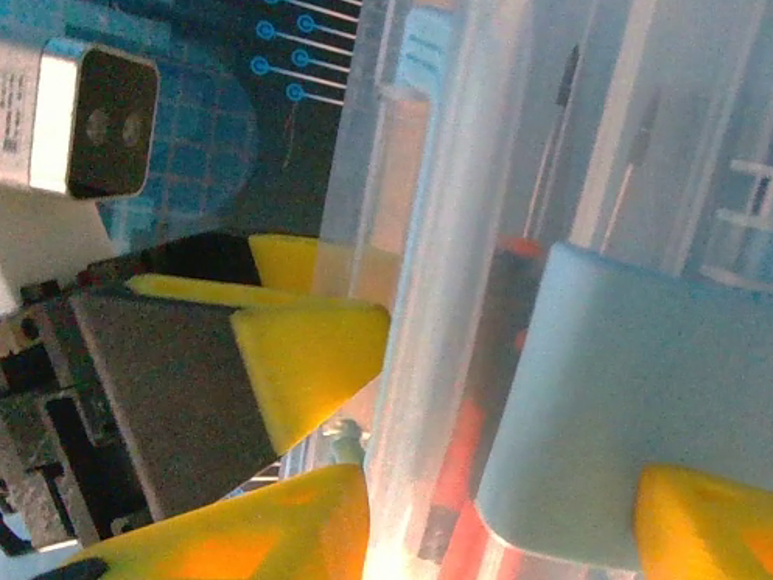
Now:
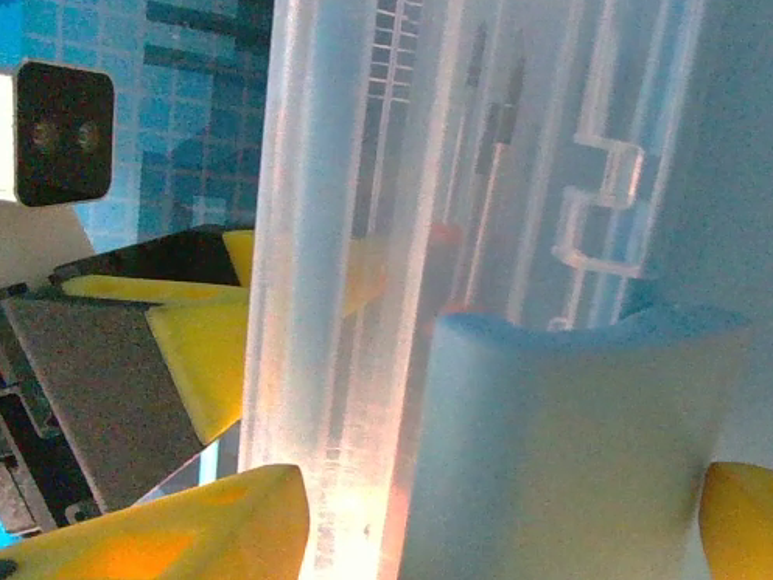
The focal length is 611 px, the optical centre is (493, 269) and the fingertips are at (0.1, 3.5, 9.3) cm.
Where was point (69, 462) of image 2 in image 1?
[122, 471]
